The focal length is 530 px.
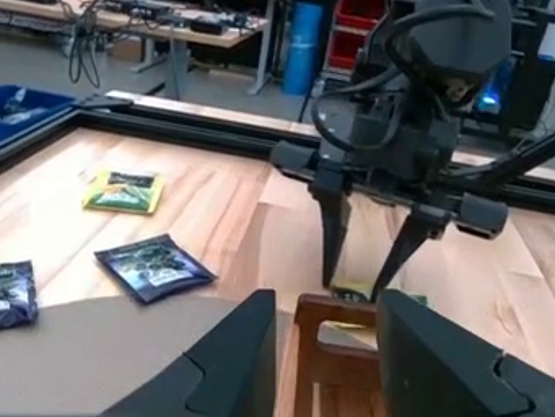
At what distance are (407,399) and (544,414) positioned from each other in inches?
1.21

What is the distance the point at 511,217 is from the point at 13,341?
51.4 cm

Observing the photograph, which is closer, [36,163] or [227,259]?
[227,259]

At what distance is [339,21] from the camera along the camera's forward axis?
3.86 metres

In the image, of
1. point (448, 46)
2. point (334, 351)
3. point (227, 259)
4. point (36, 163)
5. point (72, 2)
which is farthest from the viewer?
point (72, 2)

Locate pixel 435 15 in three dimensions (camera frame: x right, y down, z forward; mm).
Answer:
(94, -115, 317)

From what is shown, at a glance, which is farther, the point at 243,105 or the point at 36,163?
the point at 243,105

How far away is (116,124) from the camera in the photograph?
2.154ft

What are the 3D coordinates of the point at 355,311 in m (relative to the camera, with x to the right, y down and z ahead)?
(0.042, 0.056, 0.282)

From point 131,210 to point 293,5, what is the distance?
3.56m

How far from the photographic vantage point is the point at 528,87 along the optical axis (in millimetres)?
3383

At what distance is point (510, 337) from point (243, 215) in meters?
0.25

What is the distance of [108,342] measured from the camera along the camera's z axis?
1.059 ft

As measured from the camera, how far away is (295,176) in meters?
0.42

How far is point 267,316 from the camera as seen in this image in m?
0.09

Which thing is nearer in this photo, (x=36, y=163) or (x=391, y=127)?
(x=391, y=127)

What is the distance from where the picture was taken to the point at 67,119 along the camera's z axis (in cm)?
63.1

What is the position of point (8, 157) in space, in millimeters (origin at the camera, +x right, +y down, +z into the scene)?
(-269, -51, 529)

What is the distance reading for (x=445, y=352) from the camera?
7.4cm

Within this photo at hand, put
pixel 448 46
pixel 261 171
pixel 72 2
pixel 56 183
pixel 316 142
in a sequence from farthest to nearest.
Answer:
1. pixel 72 2
2. pixel 316 142
3. pixel 261 171
4. pixel 56 183
5. pixel 448 46

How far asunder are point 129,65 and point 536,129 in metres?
2.80

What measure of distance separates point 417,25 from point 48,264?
30.3cm

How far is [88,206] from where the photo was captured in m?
0.48
